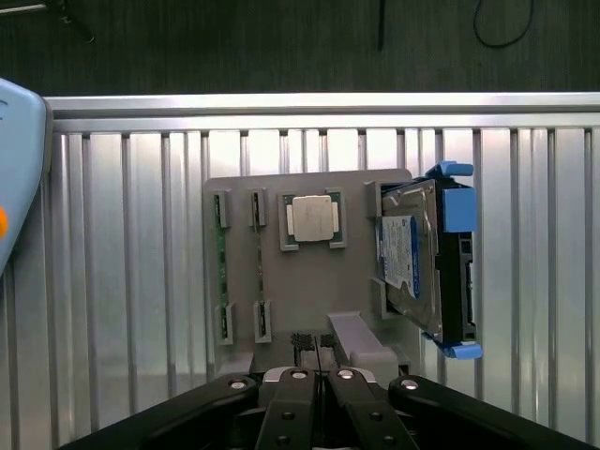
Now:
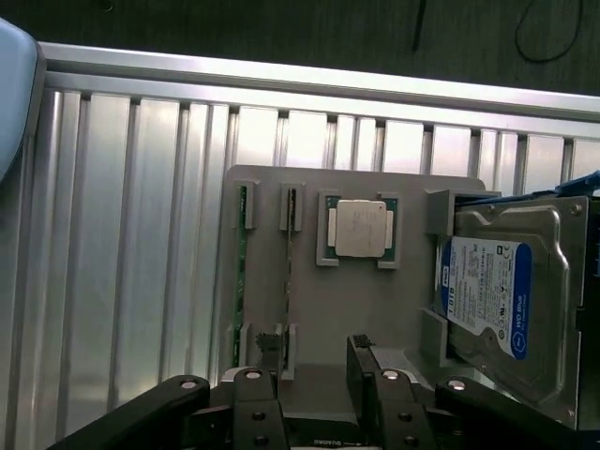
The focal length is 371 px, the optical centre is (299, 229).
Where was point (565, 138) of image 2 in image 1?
[473, 128]
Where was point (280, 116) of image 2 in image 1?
[242, 135]
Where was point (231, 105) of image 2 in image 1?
[202, 131]
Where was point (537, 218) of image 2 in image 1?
[416, 197]
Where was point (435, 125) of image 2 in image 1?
[367, 129]
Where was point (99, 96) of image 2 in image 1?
[97, 134]
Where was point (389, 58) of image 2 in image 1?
[357, 58]
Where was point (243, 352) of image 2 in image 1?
[230, 324]
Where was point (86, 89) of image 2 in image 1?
[86, 130]
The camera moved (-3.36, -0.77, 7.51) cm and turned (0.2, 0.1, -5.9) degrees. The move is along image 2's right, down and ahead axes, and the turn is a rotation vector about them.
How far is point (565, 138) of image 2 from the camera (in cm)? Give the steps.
Match in image 1: (473, 128)
Lens distortion: small
Without the rotation = (473, 128) rotated by (-0.2, -0.1, 5.9) degrees = (481, 148)
Disparity in x = 481 - 565 = -84 px
Pixels from centre = 481 - 299 = 182 px
Depth = (focal length * move right - pixels from centre * move ahead) / disparity = (371 * (-3.36) - 182 * 7.51) / (-84) = (-1246.56 - 1366.82) / (-84) = -2613.38 / (-84) = 31.1 cm
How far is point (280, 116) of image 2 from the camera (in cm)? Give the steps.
Match in image 1: (242, 135)
Lens distortion: small
Without the rotation = (242, 135) rotated by (-0.2, -0.1, 5.9) degrees = (251, 131)
Disparity in x = 251 - 280 = -29 px
Pixels from centre = 251 - 299 = -48 px
Depth = (focal length * move right - pixels from centre * move ahead) / disparity = (371 * (-3.36) - (-48) * 7.51) / (-29) = (-1246.56 - (-360.48)) / (-29) = -886.08 / (-29) = 30.6 cm
